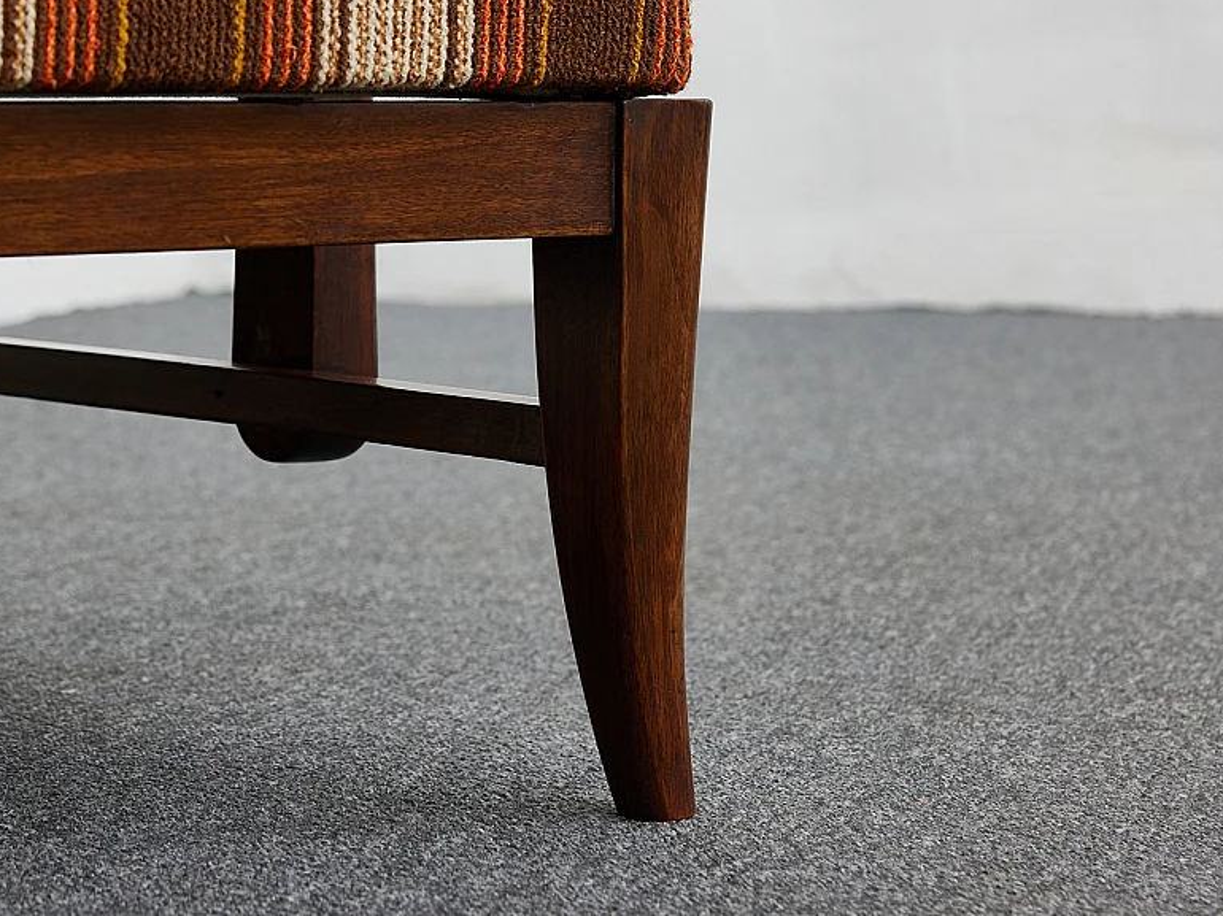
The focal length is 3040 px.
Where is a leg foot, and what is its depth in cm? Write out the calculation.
Location: (626, 450)
Edges: (626, 815), (632, 102)
Size in pixels = sqrt((632 - 626)**2 + (815 - 102)**2) = 713 px
Actual size ~ 25.5 cm
Depth = focal length * actual size / size in pixels = 3040 * 25.5 / 713 = 108.7 cm
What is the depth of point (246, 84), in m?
0.961
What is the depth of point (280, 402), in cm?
115.7
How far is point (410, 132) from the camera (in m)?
1.009
